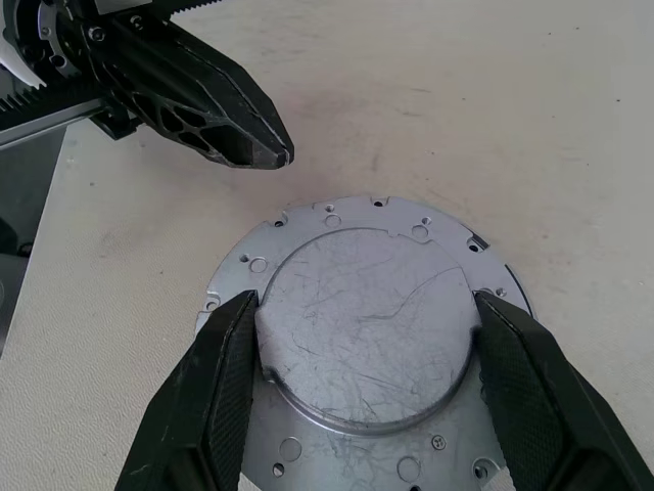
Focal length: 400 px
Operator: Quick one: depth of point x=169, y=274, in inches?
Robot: Its depth is about 6.6 in.
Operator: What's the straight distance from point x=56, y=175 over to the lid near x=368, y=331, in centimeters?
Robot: They're about 18.9 cm apart.
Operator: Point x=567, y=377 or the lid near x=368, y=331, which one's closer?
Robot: Point x=567, y=377 is closer to the camera.
